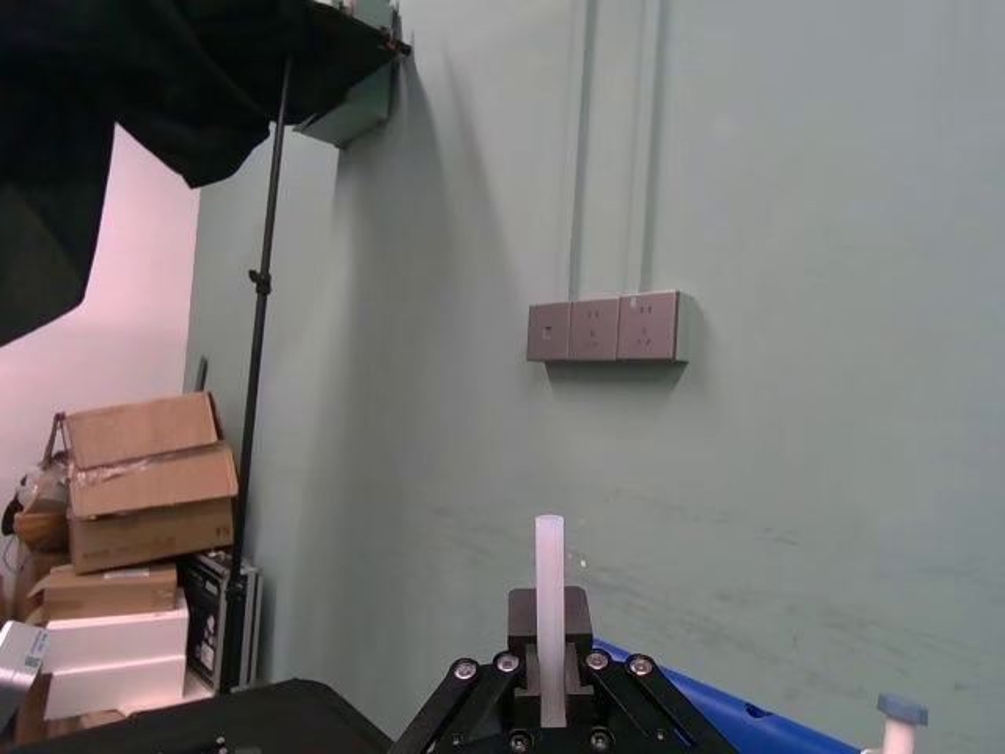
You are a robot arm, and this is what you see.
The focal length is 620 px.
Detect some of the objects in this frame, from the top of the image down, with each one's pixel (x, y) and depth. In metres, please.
1. black cloth: [197, 84]; 1.039 m
2. grey electrical box: [366, 106]; 1.347 m
3. wall power socket: [652, 325]; 0.780 m
4. cardboard box: [156, 479]; 1.630 m
5. cardboard box: [33, 567]; 1.769 m
6. cardboard box: [66, 594]; 1.489 m
7. white box: [74, 644]; 1.438 m
8. white box: [156, 684]; 1.510 m

